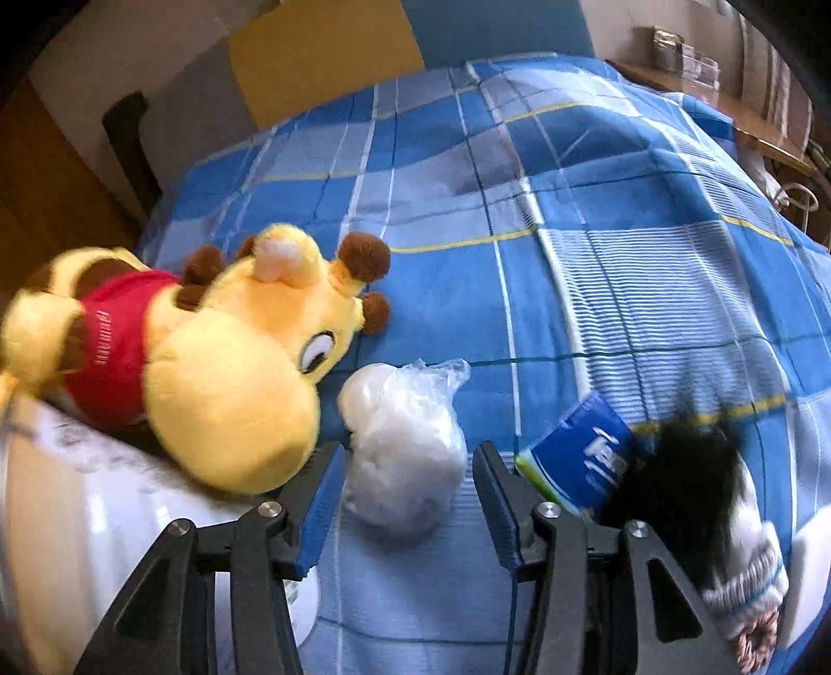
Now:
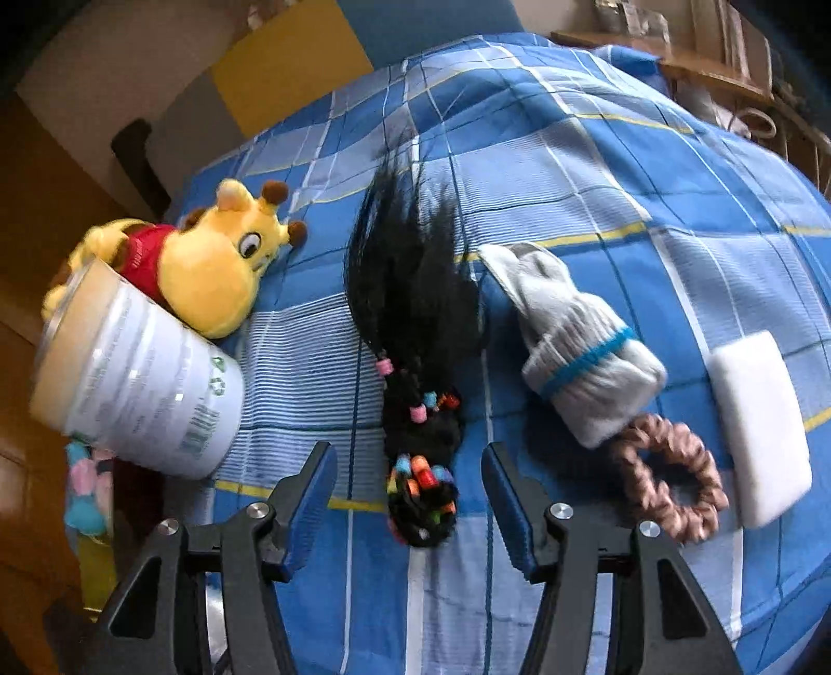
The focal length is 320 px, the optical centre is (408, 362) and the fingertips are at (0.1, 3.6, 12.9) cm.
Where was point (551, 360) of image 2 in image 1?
[736, 597]
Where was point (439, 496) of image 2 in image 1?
out of view
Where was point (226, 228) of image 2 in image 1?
[275, 323]
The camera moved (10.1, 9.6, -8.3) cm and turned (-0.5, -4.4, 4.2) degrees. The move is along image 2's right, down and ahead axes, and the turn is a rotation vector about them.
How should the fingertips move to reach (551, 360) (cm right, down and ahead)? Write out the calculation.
Same point in image 1: (736, 597)
Lens distortion: too large to triangulate
Depth by eye ≈ 12.2 cm
Right of the camera ≈ 5.9 cm
Down from the camera ≈ -0.1 cm
From the fingertips = (right, down, depth) - fingertips = (5.9, -0.1, 12.2) - (0.1, 3.6, 12.9) = (5.8, -3.7, -0.7) cm
Would the fingertips close on that exact spot? no
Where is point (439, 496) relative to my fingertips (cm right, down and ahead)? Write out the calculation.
Same point in image 1: out of view, so can't triangulate
Depth by eye ≈ 12.1 cm
Right of the camera ≈ 1.2 cm
Down from the camera ≈ 5.4 cm
From the fingertips = (right, down, depth) - fingertips = (1.2, 5.4, 12.1) - (0.1, 3.6, 12.9) = (1.1, 1.8, -0.8) cm
Would the fingertips close on that exact spot? maybe
